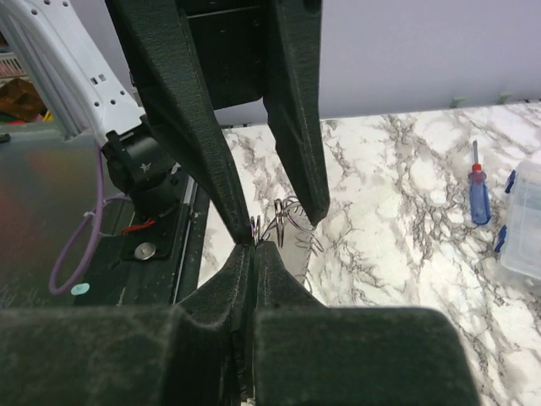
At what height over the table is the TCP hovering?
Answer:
240 mm.
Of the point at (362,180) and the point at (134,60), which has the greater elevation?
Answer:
The point at (134,60).
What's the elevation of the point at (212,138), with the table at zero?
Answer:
295 mm.
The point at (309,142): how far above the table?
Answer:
285 mm.
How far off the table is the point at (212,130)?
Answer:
297 mm.
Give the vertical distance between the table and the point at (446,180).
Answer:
0 mm.
